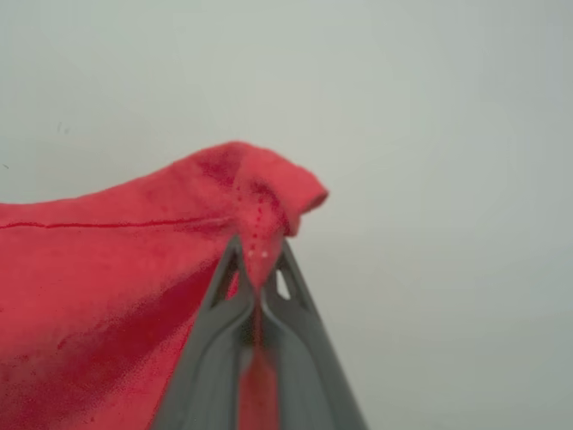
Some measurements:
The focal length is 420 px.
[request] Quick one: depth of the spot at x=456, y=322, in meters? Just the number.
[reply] 0.428
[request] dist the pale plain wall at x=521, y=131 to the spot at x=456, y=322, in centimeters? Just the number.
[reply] 18.9
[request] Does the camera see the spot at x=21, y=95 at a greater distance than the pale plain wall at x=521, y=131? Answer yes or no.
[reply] yes
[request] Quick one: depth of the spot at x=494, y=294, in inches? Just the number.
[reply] 16.1
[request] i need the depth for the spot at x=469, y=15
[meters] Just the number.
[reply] 0.368
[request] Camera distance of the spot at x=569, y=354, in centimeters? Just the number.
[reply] 40.5
